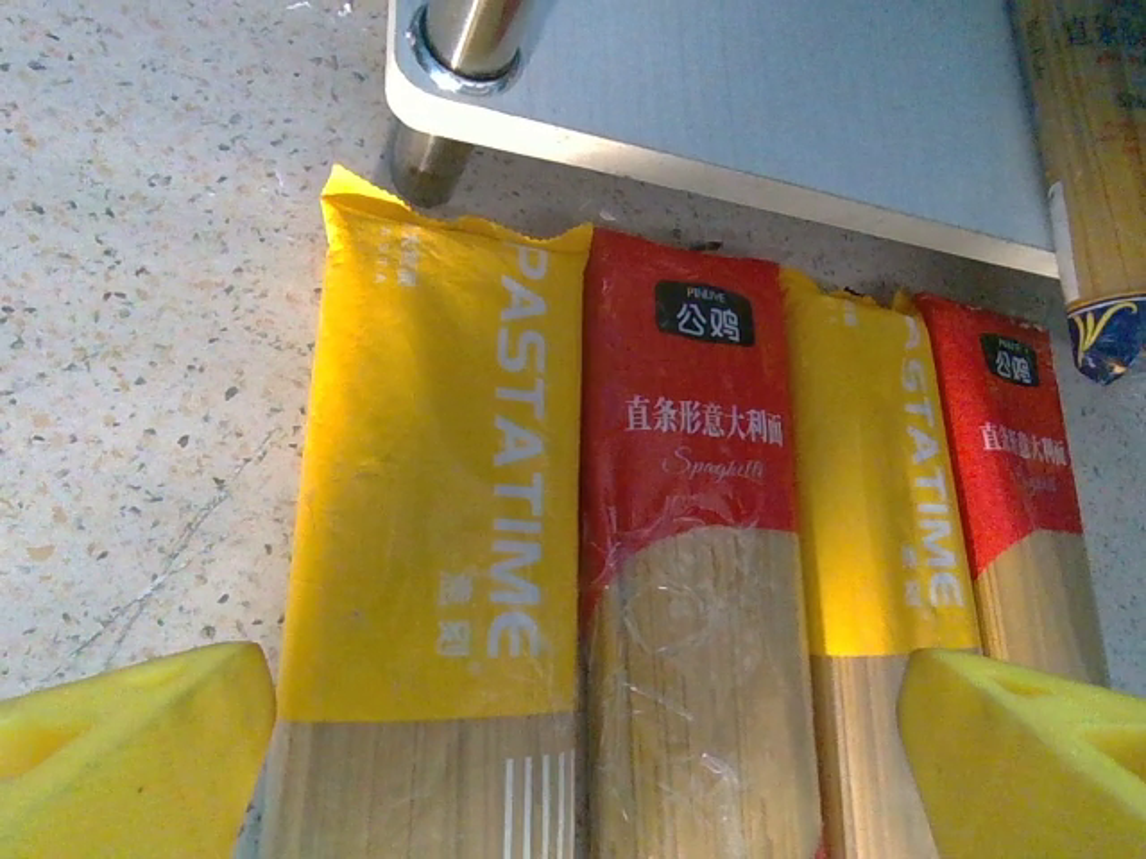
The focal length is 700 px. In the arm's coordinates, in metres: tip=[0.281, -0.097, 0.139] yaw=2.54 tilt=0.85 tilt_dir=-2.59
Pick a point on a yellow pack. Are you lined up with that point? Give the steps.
Yellow pack: at (432, 609)
Spot straight below the gripper: (420, 658)
Gap right in the picture ≈ 0.002 m
Gap up in the picture ≈ 0.013 m
Picture right, in the arm's axes = (cos(yaw), sin(yaw)) = (cos(2.54), sin(2.54)) = (-0.824, 0.566)
Picture up, in the arm's axes = (-sin(yaw), cos(yaw)) = (-0.566, -0.824)
Move = gap right * picture right + gap up * picture up = 0.002 * (-0.824, 0.566) + 0.013 * (-0.566, -0.824) = (-0.009, -0.010) m
Goal = tip + move = (0.281, -0.097) + (-0.009, -0.010) = (0.272, -0.107) m
Distance to move = sqrt((-0.009)^2 + (-0.010)^2) = 0.013 m
Lined up (within 0.02 m)? 0.013 < 0.02, so yes
